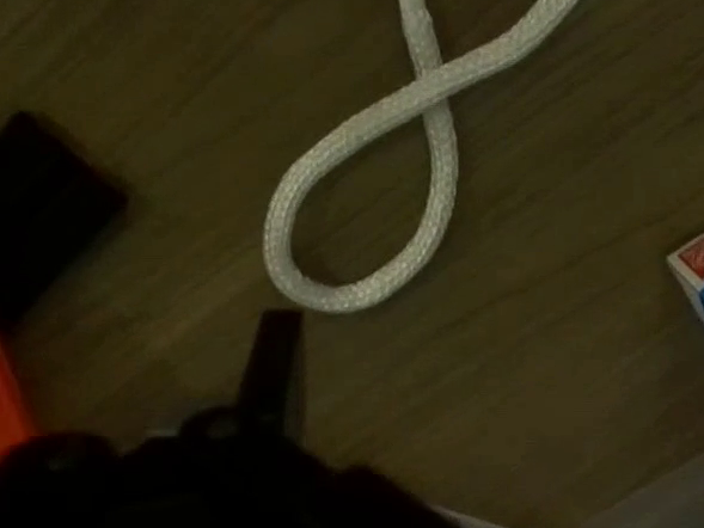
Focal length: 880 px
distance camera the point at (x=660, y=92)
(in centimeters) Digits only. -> 42.0
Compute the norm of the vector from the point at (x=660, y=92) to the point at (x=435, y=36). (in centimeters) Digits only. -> 11.6
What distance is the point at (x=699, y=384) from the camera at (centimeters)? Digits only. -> 48.8
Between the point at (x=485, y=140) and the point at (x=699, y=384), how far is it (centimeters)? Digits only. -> 19.1
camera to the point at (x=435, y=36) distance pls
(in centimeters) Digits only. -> 39.7
